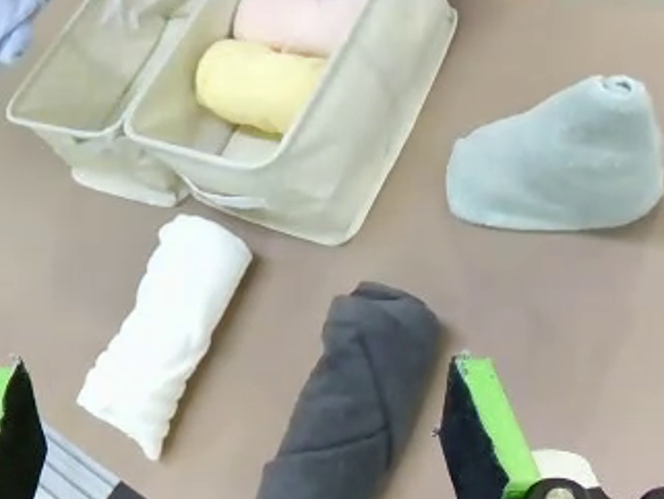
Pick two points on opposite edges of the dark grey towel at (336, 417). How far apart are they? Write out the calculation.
True size ≈ 8.4 cm
Edges: (298, 401), (402, 444)
Size in the image = √((402 - 298)² + (444 - 401)²) = 113 px
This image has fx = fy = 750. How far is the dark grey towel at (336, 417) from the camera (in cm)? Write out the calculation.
Depth = focal length · true size / size in the image = 750 · 8.4 / 113 = 55.8 cm
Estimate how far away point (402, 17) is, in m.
0.673
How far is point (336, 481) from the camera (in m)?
0.500
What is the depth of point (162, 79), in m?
0.760
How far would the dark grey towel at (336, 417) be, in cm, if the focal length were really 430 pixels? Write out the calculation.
Depth = focal length · true size / size in the image = 430 · 8.4 / 113 = 32.0 cm
